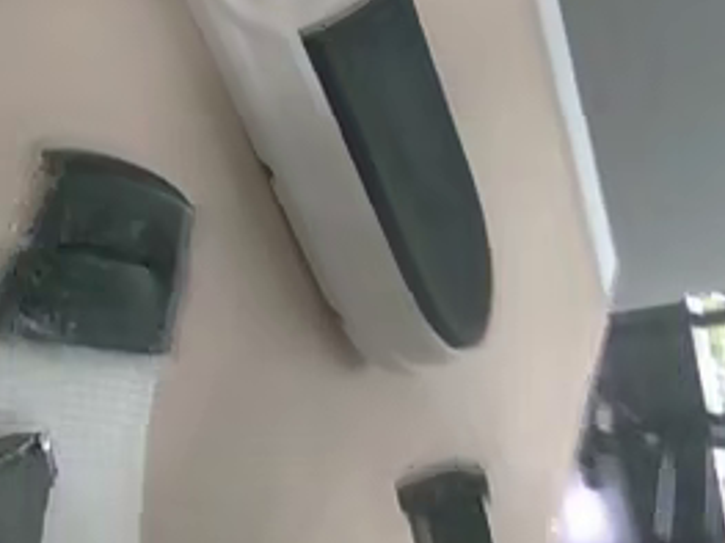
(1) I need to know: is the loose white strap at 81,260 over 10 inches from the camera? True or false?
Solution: False.
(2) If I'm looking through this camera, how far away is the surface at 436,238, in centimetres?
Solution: 29.0 centimetres.
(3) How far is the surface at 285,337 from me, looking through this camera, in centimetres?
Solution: I'd say 25.2 centimetres.
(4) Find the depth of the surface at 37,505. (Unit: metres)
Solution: It's about 0.096 metres away.
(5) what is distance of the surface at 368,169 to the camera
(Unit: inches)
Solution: 10.2 inches, roughly.
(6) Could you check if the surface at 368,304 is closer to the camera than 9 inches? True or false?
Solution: False.
